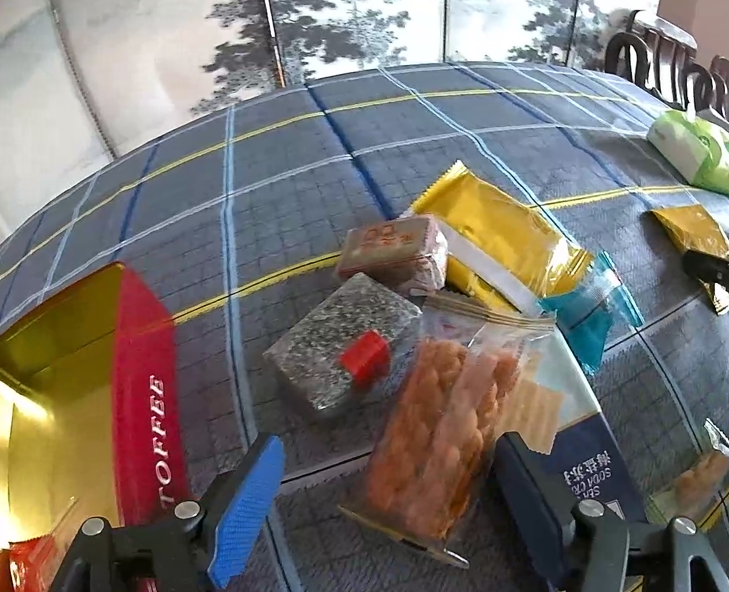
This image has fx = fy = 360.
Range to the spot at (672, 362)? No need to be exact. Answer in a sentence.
The distance between the lens and the spot at (672, 362) is 14 cm.

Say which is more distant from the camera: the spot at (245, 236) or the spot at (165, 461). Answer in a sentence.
Of the spot at (245, 236) and the spot at (165, 461), the one with the larger depth is the spot at (245, 236).

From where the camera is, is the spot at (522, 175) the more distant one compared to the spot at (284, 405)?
Yes.

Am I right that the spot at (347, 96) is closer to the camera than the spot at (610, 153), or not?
No.

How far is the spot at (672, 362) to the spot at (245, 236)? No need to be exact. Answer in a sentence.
A straight line from the spot at (672, 362) to the spot at (245, 236) would be 27 cm long.

